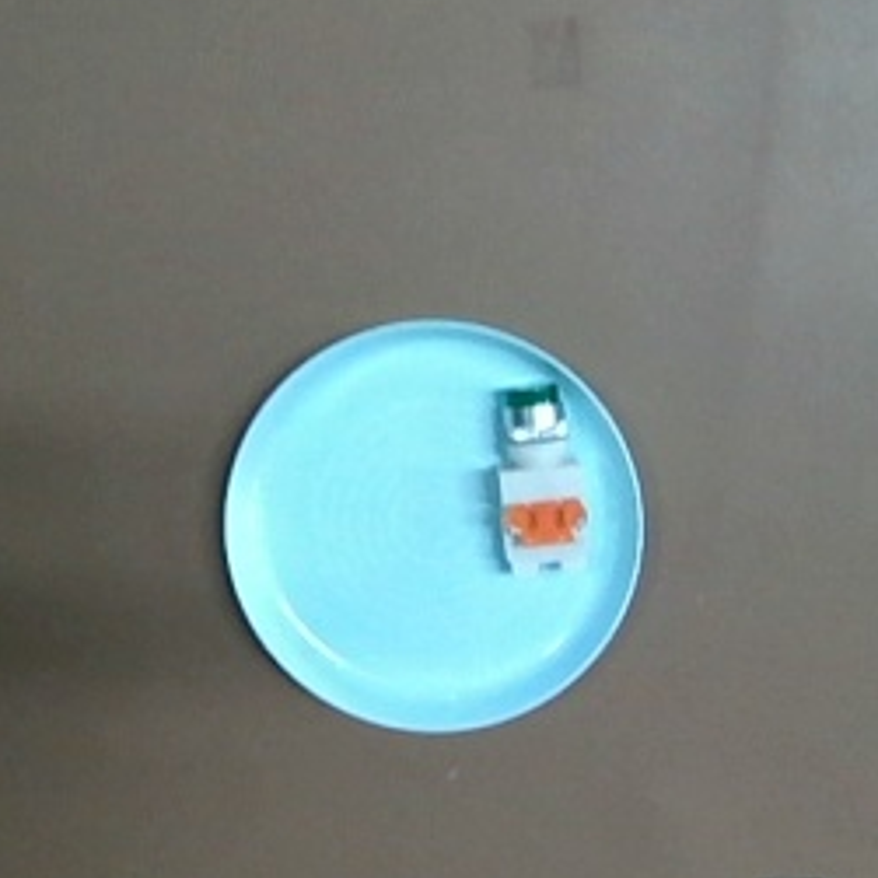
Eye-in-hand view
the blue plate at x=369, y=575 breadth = 18 cm
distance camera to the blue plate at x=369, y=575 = 61 cm
